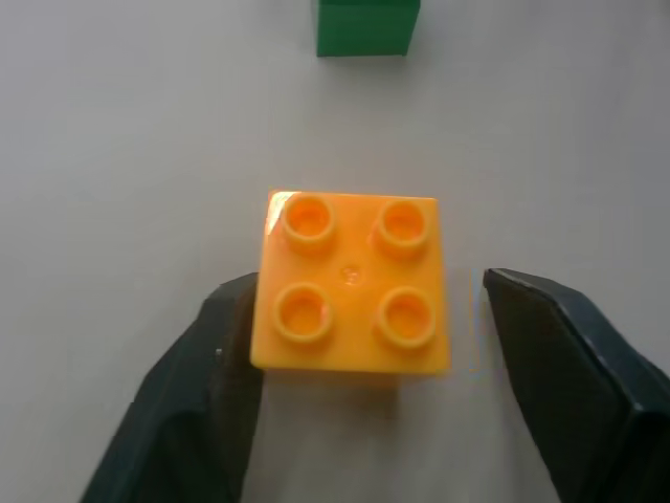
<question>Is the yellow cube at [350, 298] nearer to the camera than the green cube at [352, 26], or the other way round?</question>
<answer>The yellow cube is closer.</answer>
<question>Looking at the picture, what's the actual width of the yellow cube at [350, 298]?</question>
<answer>Just about 33 millimetres.</answer>
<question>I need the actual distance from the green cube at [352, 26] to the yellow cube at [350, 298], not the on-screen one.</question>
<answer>About 90 millimetres.</answer>
